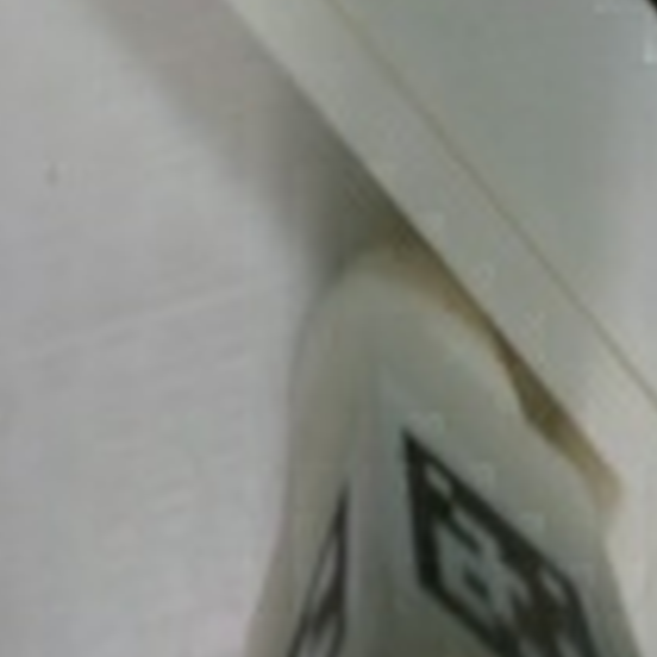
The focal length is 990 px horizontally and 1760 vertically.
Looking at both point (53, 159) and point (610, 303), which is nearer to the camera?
point (610, 303)

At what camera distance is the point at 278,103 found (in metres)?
0.141

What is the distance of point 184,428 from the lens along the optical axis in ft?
0.489

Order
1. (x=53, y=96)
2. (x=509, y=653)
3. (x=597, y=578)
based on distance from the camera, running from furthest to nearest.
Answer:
(x=53, y=96)
(x=597, y=578)
(x=509, y=653)

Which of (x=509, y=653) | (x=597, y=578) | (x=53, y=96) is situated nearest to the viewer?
(x=509, y=653)

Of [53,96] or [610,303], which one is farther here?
[53,96]

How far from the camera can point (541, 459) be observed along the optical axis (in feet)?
0.384

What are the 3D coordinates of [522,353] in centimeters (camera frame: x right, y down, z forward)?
(2.4, 0.2, 12.0)

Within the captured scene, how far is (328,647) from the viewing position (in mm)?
80

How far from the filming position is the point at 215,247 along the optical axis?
14.5cm

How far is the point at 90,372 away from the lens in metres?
0.148

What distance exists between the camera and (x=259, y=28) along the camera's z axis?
11.3cm

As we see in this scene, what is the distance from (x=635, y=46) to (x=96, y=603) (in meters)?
0.092

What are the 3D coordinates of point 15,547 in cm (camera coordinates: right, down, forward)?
(-4.7, 1.9, 15.2)

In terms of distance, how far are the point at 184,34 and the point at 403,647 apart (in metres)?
0.083

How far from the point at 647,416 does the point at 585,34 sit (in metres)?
0.028

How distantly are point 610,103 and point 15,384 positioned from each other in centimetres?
8.8

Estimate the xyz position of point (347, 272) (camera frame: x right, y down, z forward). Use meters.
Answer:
(0.003, -0.005, 0.142)

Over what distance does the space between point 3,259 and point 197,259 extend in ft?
0.092

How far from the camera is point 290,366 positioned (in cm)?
14.7

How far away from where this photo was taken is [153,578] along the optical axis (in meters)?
0.153

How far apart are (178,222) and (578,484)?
61 mm

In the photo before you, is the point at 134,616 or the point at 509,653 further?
the point at 134,616
